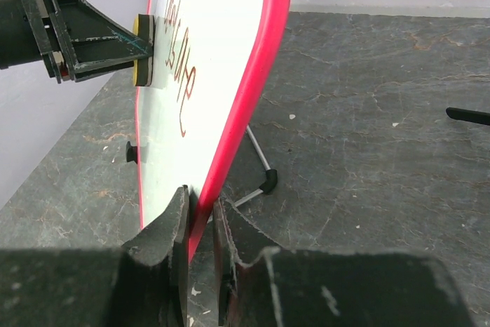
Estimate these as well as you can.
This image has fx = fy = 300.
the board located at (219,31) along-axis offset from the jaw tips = 1.3 inches
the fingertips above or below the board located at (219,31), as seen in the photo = below
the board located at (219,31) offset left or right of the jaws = 0.3 inches right
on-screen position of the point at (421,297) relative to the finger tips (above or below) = below
